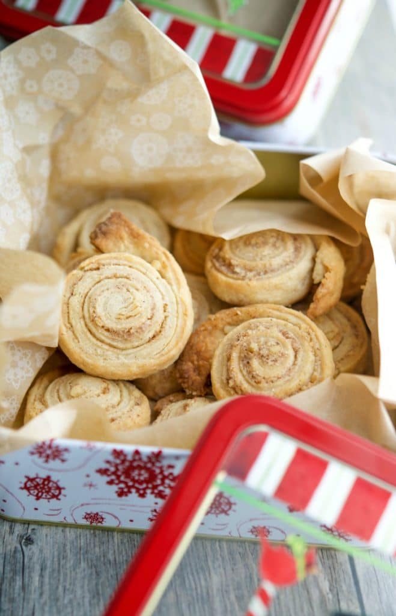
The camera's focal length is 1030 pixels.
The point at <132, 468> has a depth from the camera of 0.335 m.
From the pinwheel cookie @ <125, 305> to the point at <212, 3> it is 0.183 m.
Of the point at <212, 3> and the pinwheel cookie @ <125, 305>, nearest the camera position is the pinwheel cookie @ <125, 305>.
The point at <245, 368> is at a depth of 0.373 m.
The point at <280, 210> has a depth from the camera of 0.437 m.
